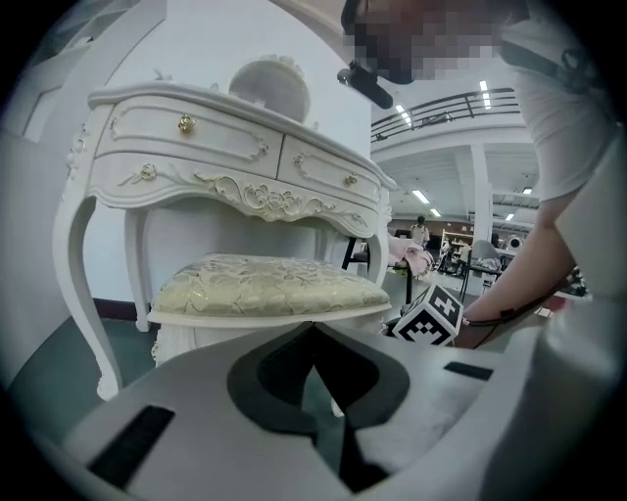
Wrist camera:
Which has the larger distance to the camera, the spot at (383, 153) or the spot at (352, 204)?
From the camera's viewpoint, the farther of the spot at (383, 153) and the spot at (352, 204) is the spot at (383, 153).
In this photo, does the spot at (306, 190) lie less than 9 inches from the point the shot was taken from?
No
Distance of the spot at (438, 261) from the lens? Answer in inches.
Measured from the camera, the spot at (438, 261) is 207.4 inches away.
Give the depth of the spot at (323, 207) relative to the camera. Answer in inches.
From the look of it, the spot at (323, 207) is 14.9 inches from the camera.
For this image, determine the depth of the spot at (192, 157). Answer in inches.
The z-distance from the camera to the spot at (192, 157) is 7.7 inches.
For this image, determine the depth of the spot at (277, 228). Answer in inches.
The camera sees the spot at (277, 228) at a depth of 29.8 inches.
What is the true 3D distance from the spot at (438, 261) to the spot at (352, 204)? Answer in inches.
The spot at (438, 261) and the spot at (352, 204) sit about 284.0 inches from each other.
